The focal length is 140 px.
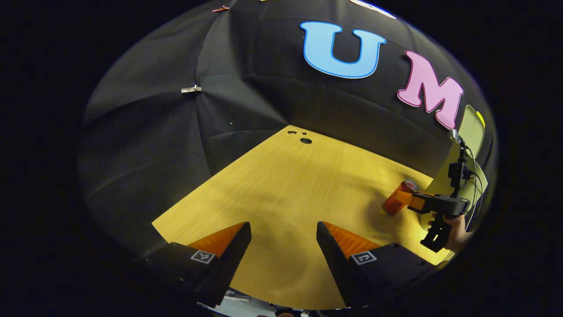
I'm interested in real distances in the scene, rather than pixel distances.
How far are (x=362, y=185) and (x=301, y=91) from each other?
1.641ft

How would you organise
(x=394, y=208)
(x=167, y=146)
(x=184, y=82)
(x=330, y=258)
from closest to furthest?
1. (x=330, y=258)
2. (x=394, y=208)
3. (x=184, y=82)
4. (x=167, y=146)

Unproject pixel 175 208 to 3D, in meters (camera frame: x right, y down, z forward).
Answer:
(-0.249, 0.118, 0.247)

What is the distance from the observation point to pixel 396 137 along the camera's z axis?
0.466 meters

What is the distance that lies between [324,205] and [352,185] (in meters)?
0.148

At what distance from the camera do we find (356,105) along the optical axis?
0.479 meters

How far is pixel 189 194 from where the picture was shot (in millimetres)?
294

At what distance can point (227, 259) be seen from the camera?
7.7 centimetres

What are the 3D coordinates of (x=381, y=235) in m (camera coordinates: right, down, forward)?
(0.251, 0.205, 0.246)

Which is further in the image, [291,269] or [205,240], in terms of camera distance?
[291,269]

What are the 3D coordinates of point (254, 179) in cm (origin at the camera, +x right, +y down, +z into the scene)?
(-7.4, 4.7, 38.1)

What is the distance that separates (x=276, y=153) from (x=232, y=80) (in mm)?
481

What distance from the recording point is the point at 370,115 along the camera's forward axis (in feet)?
1.556

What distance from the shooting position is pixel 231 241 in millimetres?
99

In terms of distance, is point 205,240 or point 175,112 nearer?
point 205,240

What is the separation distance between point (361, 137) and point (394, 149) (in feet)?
0.608

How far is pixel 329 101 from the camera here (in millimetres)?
528

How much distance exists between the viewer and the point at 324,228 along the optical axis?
0.130m

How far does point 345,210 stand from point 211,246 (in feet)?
1.078

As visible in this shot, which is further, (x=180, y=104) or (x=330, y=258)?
(x=180, y=104)

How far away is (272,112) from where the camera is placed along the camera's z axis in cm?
68.1

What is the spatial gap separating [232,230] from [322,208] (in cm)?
25.4

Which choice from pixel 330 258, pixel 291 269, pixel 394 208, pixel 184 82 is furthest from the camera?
pixel 184 82
